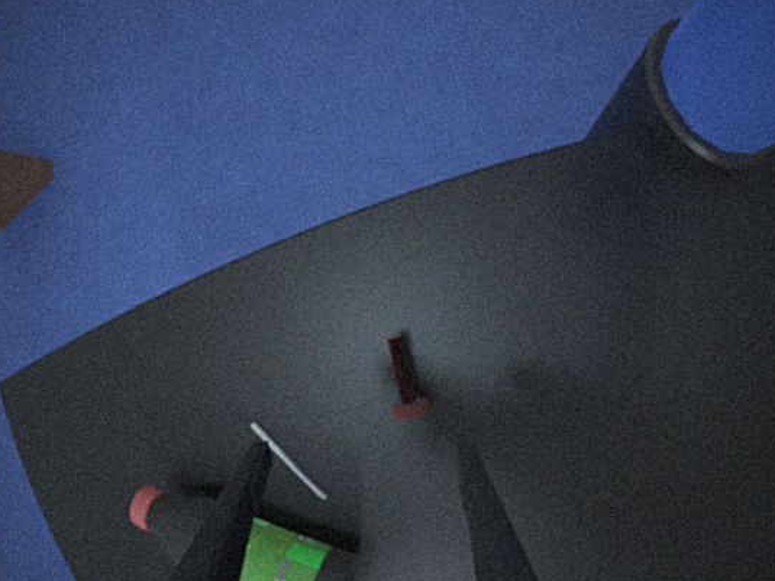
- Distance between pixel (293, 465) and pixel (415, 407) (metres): 0.088 m
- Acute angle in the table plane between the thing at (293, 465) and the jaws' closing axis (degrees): 44°
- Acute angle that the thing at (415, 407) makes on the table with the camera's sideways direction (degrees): 77°
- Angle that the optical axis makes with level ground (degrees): 77°
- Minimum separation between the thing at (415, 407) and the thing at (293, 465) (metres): 0.069 m
